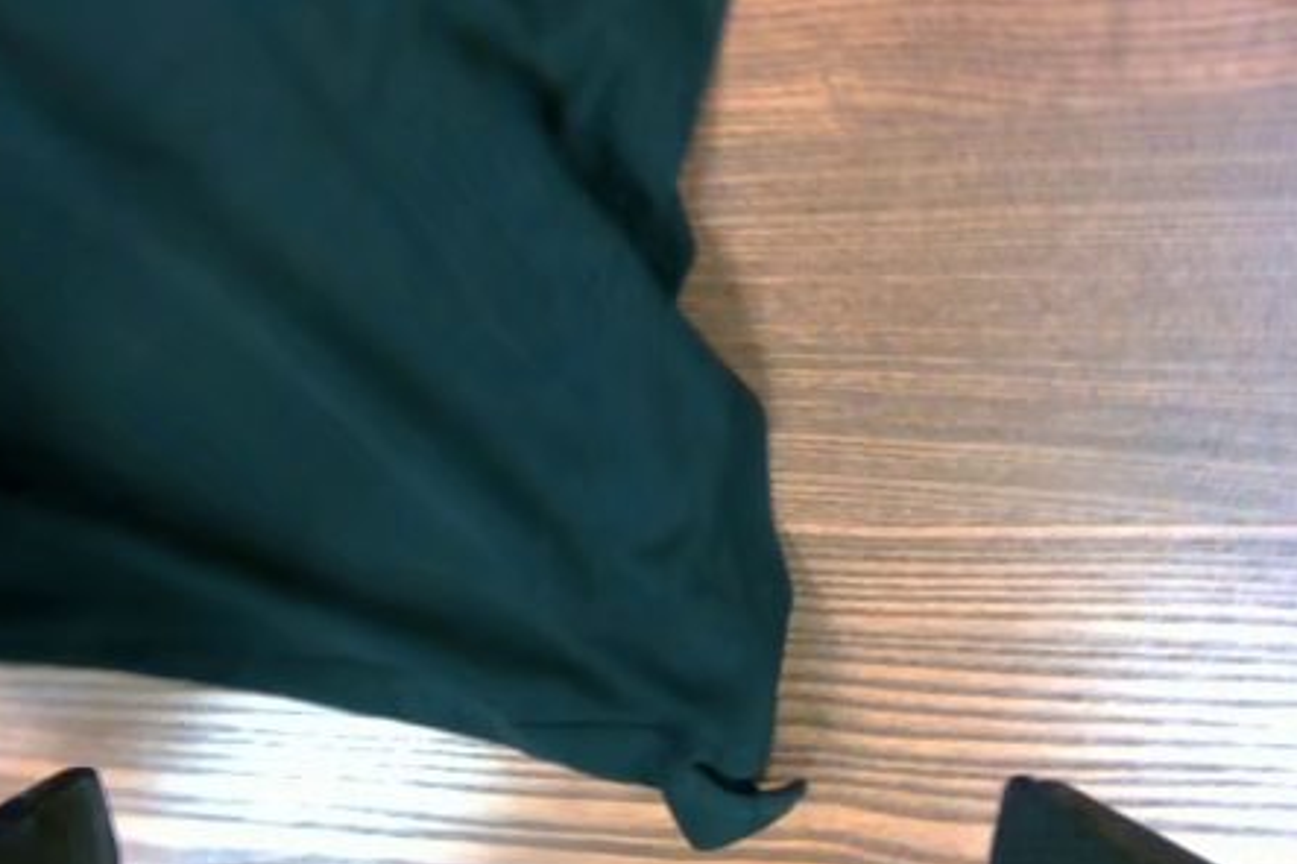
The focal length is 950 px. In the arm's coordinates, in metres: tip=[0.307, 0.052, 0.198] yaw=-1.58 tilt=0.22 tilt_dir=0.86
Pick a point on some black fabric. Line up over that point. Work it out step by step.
Black fabric: pixel (188, 376)
Spot straight below the gripper: (689, 407)
Error right in the image ≈ -0.173 m
Error up in the image ≈ 0.000 m
Image right, in the arm's axes = (cos(yaw), sin(yaw)) = (cos(-1.58), sin(-1.58)) = (-0.009, -1.000)
Image up, in the arm's axes = (-sin(yaw), cos(yaw)) = (1.000, -0.009)
Move = error right · image right + error up · image up = -0.173 · (-0.009, -1.000) + 0.000 · (1.000, -0.009) = (0.002, 0.173) m
Target = tip + move = (0.307, 0.052) + (0.002, 0.173) = (0.309, 0.225) m
Distance to move = √(0.002² + 0.173²) = 0.173 m
Lined up before the move (within 0.02 m)? 0.173 ≥ 0.02, so no
